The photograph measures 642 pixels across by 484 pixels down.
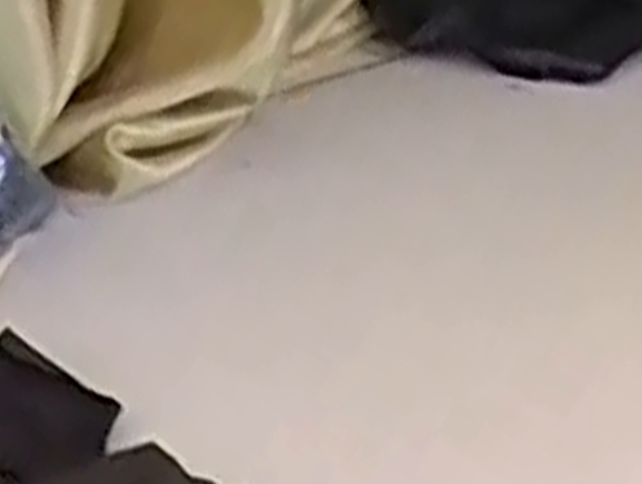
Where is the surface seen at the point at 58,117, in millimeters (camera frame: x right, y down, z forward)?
(-181, -86, 1000)

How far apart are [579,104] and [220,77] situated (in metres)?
0.292

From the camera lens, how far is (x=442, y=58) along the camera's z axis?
1149 millimetres

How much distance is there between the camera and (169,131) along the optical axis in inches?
39.00

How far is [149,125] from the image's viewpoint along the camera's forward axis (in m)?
0.995

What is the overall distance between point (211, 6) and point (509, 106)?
0.264m

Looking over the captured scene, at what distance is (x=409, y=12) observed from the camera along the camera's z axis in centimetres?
117.8

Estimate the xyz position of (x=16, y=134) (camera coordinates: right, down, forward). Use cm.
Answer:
(-20.6, -7.2, 98.1)

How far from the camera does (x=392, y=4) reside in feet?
3.887

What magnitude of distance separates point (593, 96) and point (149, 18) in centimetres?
35.7

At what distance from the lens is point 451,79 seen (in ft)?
3.781

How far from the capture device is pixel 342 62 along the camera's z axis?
45.49 inches

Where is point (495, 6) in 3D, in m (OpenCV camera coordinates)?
(0.153, -0.206, 1.283)

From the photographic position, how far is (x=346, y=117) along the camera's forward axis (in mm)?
1157

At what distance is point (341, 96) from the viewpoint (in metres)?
1.157
